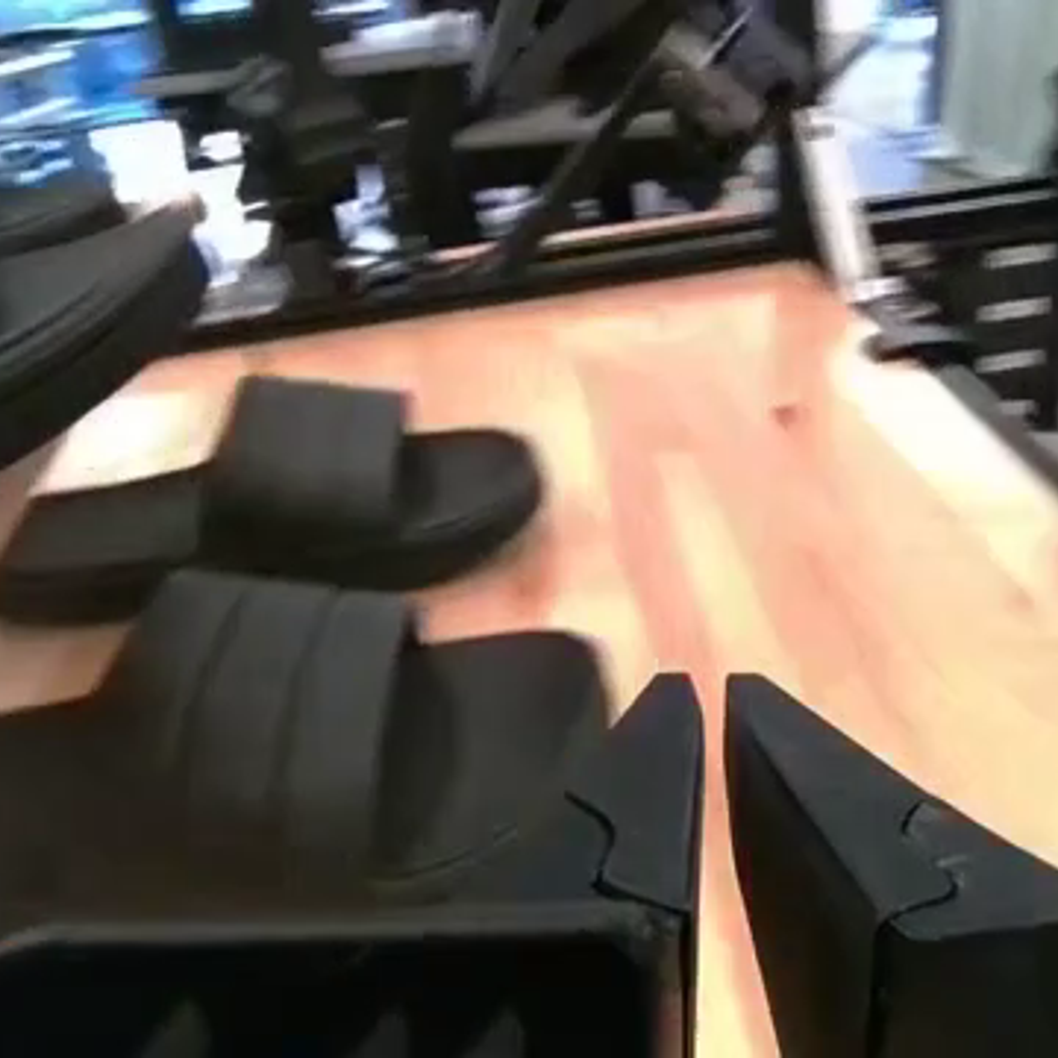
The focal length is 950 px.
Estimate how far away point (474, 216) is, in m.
1.103
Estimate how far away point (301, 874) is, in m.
0.251
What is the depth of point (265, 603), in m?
0.295
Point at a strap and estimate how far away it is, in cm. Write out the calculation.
Location: (301, 471)
Opposite edges: (213, 463), (394, 480)
Size in pixels = sqrt((394 - 213)^2 + (480 - 463)^2) = 182 px
Real size ≈ 7.6 cm
Distance from the camera = focal length * real size / size in pixels = 950 * 7.6 / 182 = 39.7 cm
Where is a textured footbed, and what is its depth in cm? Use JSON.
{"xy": [104, 539], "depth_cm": 41.9}
